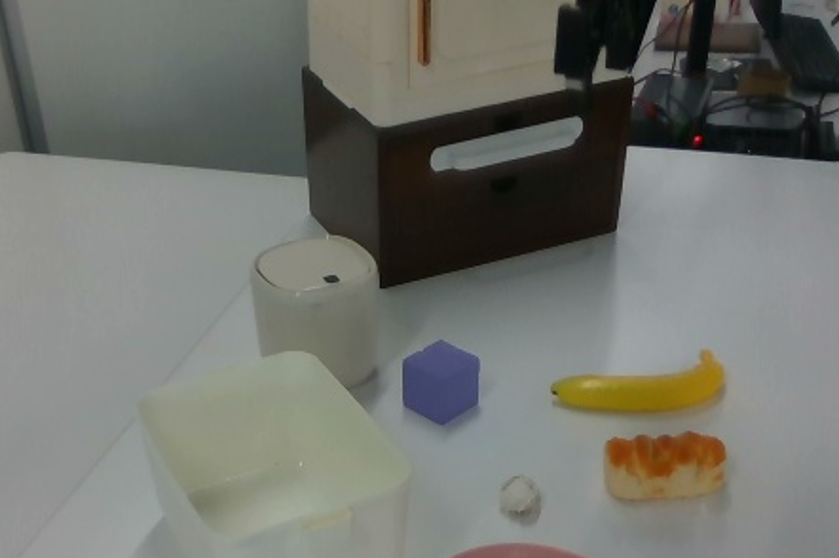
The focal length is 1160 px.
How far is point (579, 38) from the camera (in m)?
0.992
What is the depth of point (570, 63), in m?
1.021
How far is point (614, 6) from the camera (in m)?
1.011
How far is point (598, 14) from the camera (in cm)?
100.7
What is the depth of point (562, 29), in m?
0.996
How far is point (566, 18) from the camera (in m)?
0.990
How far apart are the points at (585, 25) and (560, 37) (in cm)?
2.3
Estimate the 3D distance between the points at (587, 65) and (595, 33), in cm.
3.2
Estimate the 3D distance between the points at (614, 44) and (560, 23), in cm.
13.1
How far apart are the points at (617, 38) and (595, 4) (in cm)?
10.7
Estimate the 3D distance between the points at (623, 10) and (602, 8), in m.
0.052
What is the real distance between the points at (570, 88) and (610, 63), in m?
0.102
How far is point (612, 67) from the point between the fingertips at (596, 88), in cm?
4.3
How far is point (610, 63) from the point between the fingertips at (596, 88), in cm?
4.4
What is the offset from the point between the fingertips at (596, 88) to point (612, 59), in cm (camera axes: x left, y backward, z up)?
-2.0, -2.1, 3.4
